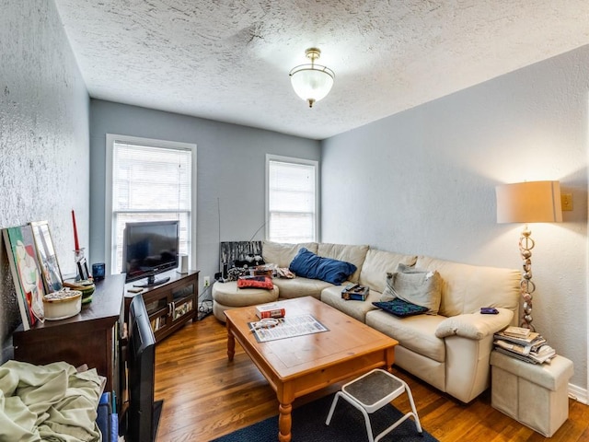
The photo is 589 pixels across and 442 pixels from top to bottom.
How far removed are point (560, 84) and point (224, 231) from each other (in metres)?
3.80

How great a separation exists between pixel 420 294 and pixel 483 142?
62.1 inches

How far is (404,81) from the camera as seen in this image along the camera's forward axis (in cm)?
267

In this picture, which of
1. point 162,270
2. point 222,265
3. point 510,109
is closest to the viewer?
point 510,109

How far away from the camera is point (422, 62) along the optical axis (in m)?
2.32

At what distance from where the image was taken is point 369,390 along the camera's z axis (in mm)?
1603

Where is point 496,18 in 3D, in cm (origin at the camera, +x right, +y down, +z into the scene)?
(131, -131, 179)

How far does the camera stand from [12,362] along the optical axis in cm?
88

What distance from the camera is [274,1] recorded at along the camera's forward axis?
65.6 inches

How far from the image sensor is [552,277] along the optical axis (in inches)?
86.1

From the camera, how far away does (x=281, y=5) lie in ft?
5.58

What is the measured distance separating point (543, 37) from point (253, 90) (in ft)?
7.84

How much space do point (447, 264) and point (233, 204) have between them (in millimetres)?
2842

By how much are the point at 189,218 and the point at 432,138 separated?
3.17m

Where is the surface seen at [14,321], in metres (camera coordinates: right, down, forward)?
(-1.13, 0.41, 1.11)

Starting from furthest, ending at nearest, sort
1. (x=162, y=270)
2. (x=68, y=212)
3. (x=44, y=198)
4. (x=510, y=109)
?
(x=162, y=270) → (x=510, y=109) → (x=68, y=212) → (x=44, y=198)

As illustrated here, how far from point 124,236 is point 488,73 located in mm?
3726

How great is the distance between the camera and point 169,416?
182cm

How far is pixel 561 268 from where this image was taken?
84.3 inches

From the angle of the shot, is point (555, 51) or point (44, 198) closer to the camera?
point (44, 198)

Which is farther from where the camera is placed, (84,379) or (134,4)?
(134,4)

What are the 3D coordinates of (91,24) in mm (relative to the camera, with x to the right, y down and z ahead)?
(-1394, -1350, 1889)

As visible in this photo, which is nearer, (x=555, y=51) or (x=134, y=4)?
(x=134, y=4)
